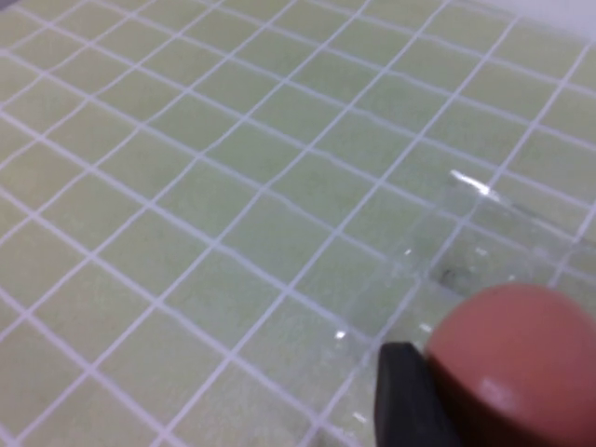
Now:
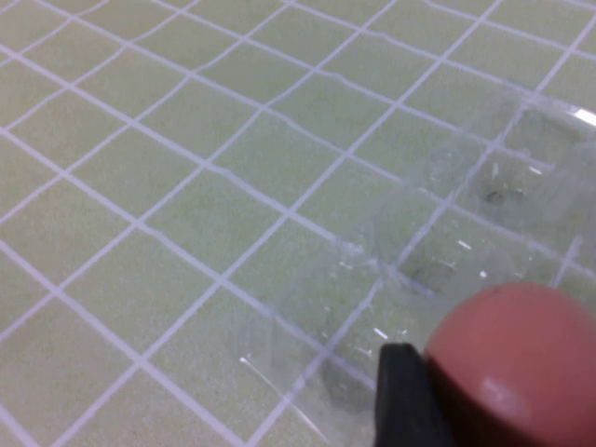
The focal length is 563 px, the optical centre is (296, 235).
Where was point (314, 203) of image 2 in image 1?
[309, 280]
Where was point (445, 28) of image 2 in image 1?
[424, 104]
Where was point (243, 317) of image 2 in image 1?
[251, 390]
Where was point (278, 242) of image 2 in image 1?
[279, 319]
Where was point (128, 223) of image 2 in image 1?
[150, 303]
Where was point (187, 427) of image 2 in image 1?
out of view
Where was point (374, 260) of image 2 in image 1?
[362, 335]
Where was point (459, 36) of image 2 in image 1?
[436, 113]
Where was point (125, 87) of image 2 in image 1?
[140, 169]
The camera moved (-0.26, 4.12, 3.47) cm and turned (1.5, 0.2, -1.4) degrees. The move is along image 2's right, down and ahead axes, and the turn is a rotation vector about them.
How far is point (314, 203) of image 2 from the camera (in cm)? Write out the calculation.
Match in image 1: (309, 280)
Lens distortion: small
Without the rotation = (309, 280) rotated by (-1.5, -0.2, 1.4) degrees = (306, 295)
Disparity in y = 295 − 203 = 92 px
Pixels from centre = 295 − 235 = 60 px
Depth = (focal length × move down − pixels from centre × move ahead) / disparity = (563 × 4.12 − 60 × 3.47) / 92 = (2319.56 − 208.2) / 92 = 2111.36 / 92 = 22.9 cm
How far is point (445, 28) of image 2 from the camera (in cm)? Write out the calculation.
Match in image 1: (424, 104)
Lens distortion: small
Without the rotation = (424, 104) rotated by (-1.5, -0.2, 1.4) degrees = (424, 123)
Disparity in y = 123 − 28 = 95 px
Pixels from centre = 123 − 235 = -112 px
Depth = (focal length × move down − pixels from centre × move ahead) / disparity = (563 × 4.12 − (-112) × 3.47) / 95 = (2319.56 − (-388.64)) / 95 = 2708.2 / 95 = 28.5 cm
